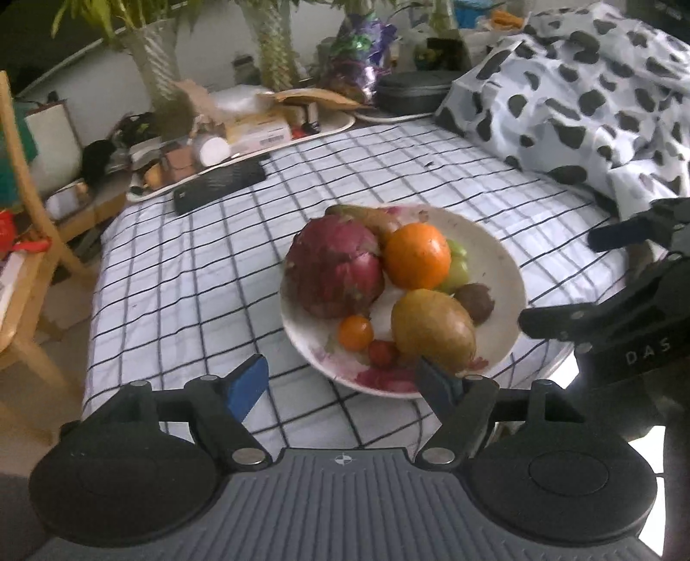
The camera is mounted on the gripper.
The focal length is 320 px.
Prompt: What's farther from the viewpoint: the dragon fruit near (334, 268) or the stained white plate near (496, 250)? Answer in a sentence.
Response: Between the dragon fruit near (334, 268) and the stained white plate near (496, 250), the greater distance from the camera belongs to the stained white plate.

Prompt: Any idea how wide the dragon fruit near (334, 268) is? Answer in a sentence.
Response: The real width of the dragon fruit near (334, 268) is roughly 7.0 centimetres.

